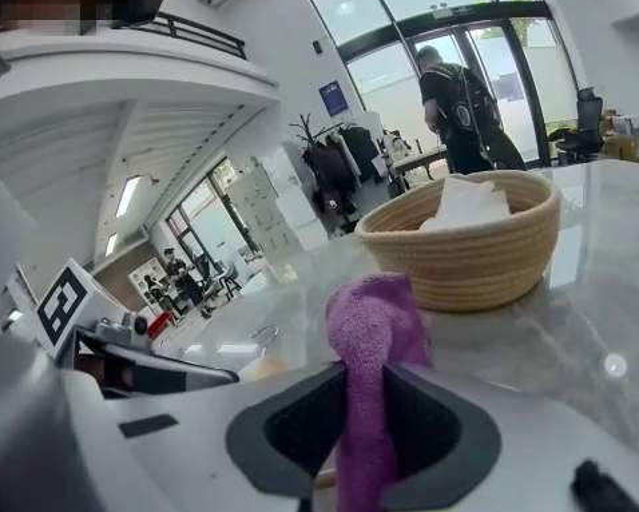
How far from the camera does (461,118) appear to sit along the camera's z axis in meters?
0.956

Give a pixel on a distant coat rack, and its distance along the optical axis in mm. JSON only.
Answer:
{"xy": [329, 163], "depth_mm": 2205}

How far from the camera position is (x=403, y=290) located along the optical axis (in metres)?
0.107

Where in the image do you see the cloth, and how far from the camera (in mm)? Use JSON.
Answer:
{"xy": [370, 362], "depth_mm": 91}

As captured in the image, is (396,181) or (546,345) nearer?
(546,345)

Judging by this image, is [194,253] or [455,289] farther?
[194,253]

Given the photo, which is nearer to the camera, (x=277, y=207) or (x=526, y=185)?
(x=526, y=185)

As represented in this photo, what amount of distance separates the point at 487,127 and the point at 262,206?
2.994 m

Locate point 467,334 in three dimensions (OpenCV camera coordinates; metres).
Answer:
(0.125, 0.070, 0.137)

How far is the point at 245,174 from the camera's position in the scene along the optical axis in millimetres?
3036

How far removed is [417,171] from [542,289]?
2706mm

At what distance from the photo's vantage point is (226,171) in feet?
12.974

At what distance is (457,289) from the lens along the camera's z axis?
141 millimetres

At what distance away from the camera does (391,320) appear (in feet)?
0.321

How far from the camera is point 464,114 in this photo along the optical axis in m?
0.931

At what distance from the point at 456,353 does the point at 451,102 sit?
1.543 meters

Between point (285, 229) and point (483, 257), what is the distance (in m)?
3.200

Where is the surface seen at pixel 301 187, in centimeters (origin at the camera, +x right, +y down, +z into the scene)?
(-26.2, -91.9, 271.2)

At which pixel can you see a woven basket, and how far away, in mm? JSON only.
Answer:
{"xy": [471, 249], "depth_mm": 116}

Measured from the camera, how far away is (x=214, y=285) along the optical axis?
13.792 ft
